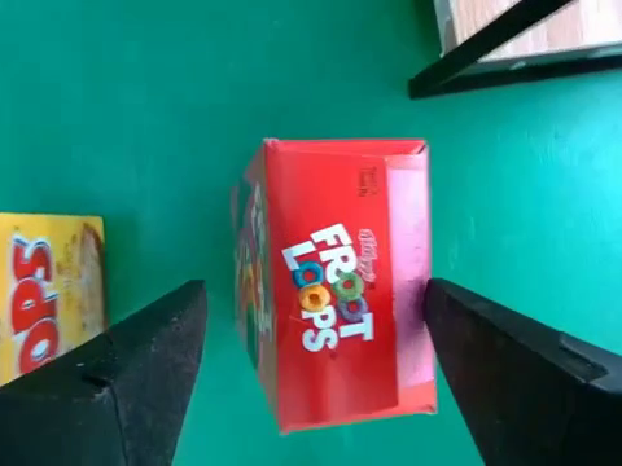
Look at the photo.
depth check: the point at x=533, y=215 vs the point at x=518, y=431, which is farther point at x=533, y=215
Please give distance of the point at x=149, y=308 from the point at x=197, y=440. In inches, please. 6.3
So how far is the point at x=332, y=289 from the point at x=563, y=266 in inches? 8.5
